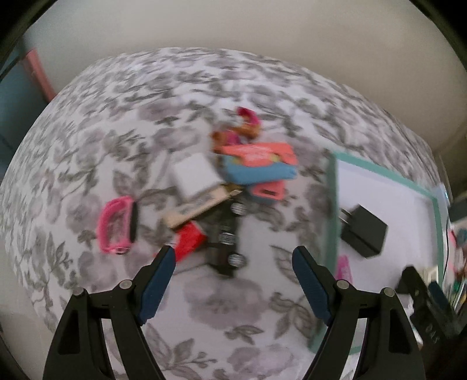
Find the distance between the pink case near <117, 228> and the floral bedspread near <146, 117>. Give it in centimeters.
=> 17.1 cm
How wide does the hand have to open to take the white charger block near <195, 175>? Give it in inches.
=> 1.6 in
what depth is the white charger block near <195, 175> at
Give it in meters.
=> 0.171 m
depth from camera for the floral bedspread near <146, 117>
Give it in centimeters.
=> 23.2 cm
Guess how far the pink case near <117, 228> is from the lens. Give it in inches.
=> 6.7 in
